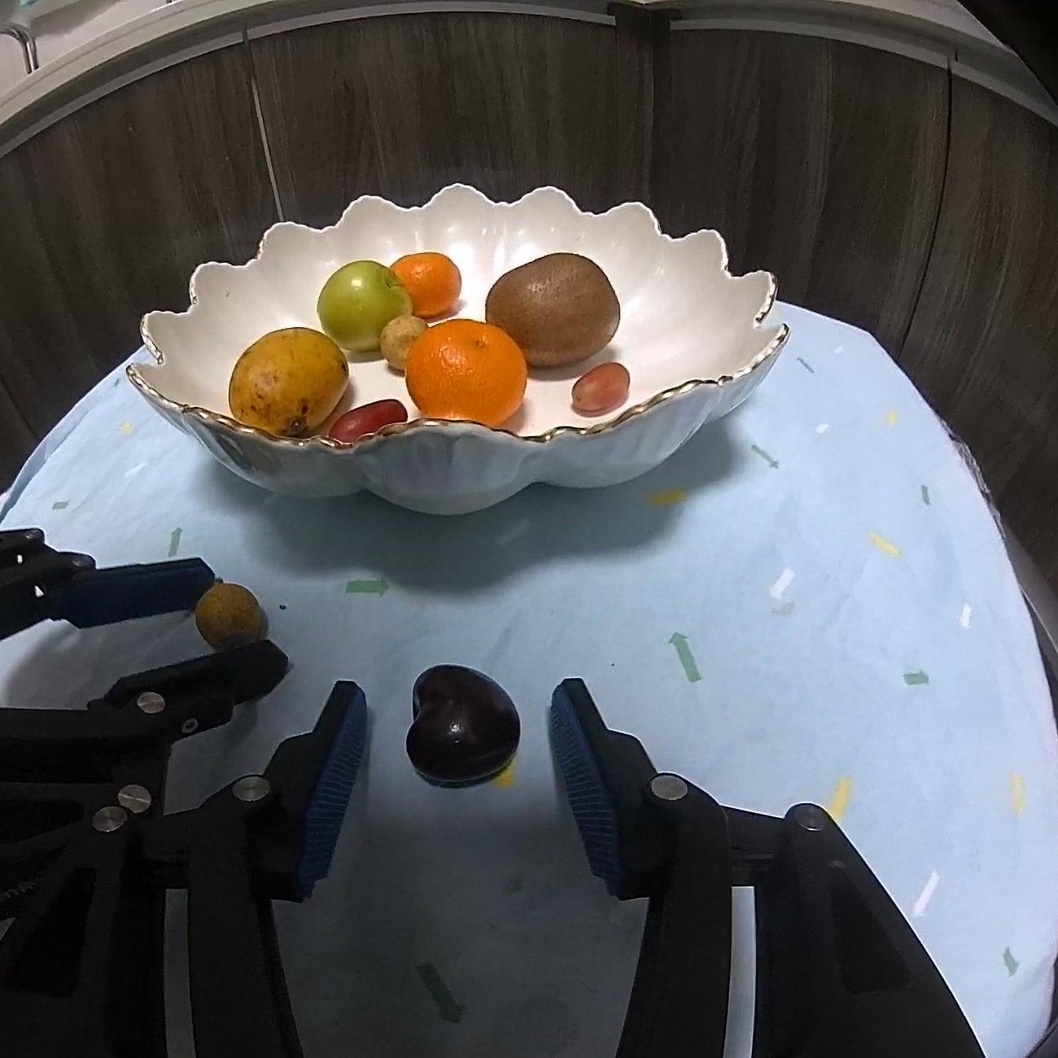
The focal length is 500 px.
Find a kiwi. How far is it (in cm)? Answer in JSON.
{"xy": [556, 303], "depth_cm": 19.0}
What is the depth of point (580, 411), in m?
0.200
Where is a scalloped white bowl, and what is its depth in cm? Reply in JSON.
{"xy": [692, 339], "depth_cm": 19.9}
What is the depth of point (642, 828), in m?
0.061
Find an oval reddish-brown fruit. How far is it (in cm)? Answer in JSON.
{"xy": [605, 383], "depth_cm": 19.2}
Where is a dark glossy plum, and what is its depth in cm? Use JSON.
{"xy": [461, 740], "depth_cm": 10.6}
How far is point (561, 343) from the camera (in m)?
0.199
